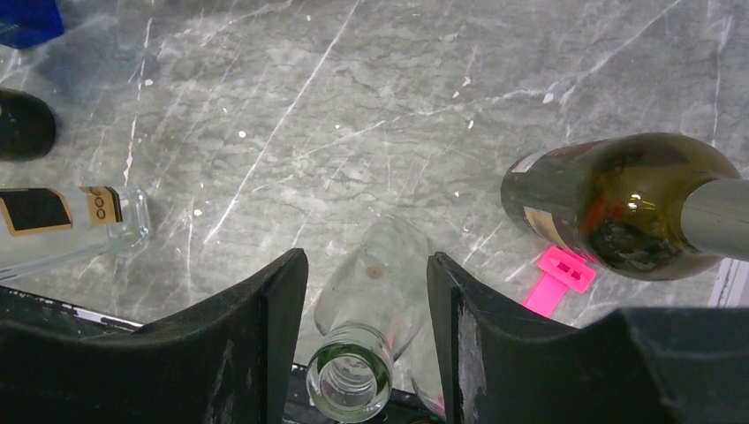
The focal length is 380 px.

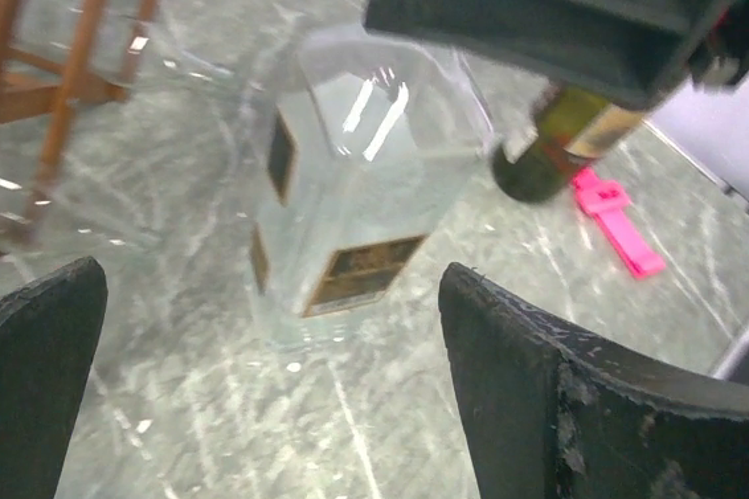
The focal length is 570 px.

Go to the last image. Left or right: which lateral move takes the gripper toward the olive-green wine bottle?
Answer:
right
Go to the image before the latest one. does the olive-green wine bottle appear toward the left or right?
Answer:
left
